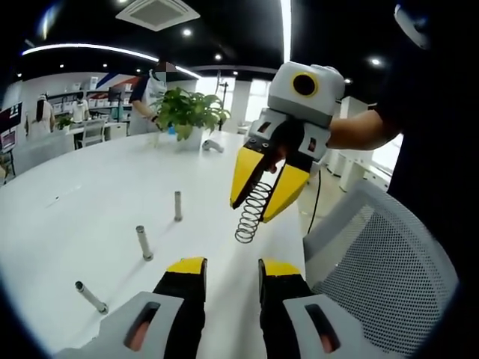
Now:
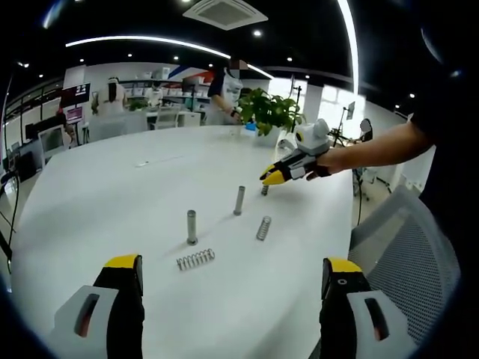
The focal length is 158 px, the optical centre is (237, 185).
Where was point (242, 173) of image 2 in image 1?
[155, 192]
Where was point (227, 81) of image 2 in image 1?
[151, 85]
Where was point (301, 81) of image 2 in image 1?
[229, 78]
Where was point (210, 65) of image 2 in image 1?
[138, 70]
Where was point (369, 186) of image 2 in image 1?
hidden
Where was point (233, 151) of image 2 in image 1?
[149, 164]
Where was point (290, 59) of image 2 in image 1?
[218, 57]
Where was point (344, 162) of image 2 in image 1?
moved
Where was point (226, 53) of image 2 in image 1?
[154, 56]
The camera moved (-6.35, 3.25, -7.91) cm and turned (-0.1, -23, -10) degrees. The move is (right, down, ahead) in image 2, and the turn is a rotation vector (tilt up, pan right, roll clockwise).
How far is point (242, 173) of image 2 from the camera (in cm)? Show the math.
In image 1: (155, 192)
Lens distortion: too large to triangulate
Depth ≈ 47.9 cm
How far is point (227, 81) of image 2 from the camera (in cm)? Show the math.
In image 1: (151, 85)
Lens distortion: too large to triangulate
Depth ≈ 134.1 cm
